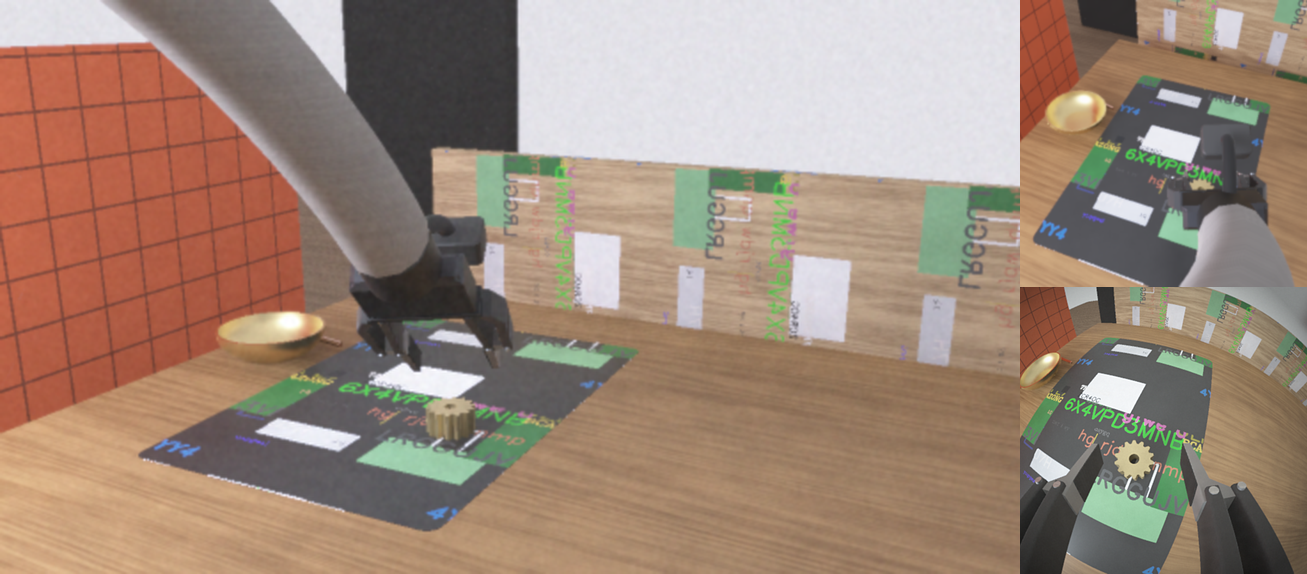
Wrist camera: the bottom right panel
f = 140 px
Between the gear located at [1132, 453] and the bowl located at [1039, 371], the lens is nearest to the gear.
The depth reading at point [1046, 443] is 15.0 centimeters.
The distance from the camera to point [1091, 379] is 21.2 centimeters.
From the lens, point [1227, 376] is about 26.7 centimeters away.
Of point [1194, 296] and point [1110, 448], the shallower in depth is point [1110, 448].
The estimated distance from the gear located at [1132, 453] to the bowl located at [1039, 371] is 31.5 centimeters.
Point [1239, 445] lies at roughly 19.2 centimeters from the camera.
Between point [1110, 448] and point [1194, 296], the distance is 52.0 centimeters.
